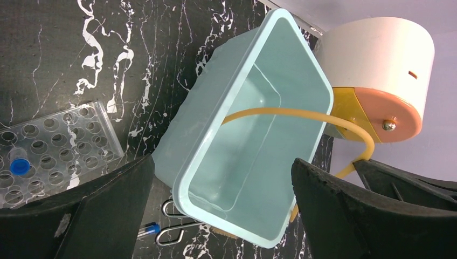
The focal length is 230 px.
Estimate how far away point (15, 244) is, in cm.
5.5
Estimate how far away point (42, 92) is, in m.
0.266
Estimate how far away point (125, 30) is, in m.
0.318
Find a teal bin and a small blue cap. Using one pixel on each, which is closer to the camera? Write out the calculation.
Teal bin: pixel (224, 164), depth ≈ 45.4 cm
Small blue cap: pixel (19, 167), depth ≈ 19.7 cm
Compare the depths: 19.7 < 45.4
Closer to the camera: small blue cap
